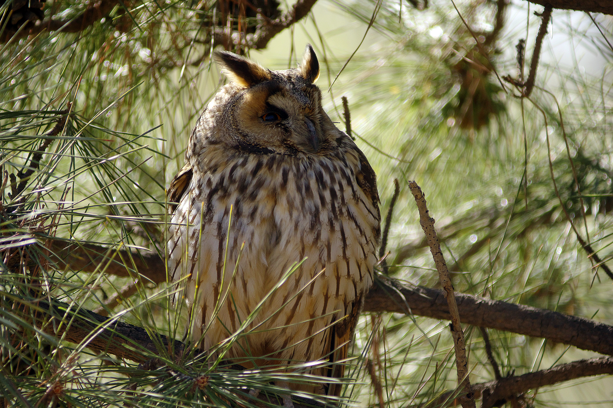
**Question:** Please verify whether the lens is less than 200 centimetres from the owl at (272, 224).
**Answer:** yes

**Question:** Please verify whether the lens is less than 50 centimetres from the bare twig at (389, 224).
**Answer:** no

**Question:** Please verify whether the lens is less than 200 centimetres from the point at (282, 251).
**Answer:** yes

**Question:** Please verify whether the lens is less than 200 centimetres from the point at (589, 92).
**Answer:** yes

**Question:** Please verify whether the lens is less than 44 centimetres from the point at (235, 190).
**Answer:** no

**Question:** Please verify whether the lens is less than 60 centimetres from the point at (572, 248).
**Answer:** no

**Question:** Estimate how far the bare twig at (389, 224) lies from the point at (282, 251) in the physical scene.
**Answer:** 11.9 centimetres

**Question:** The owl at (272, 224) and the point at (589, 92): distance?
**Answer:** 42.3 centimetres

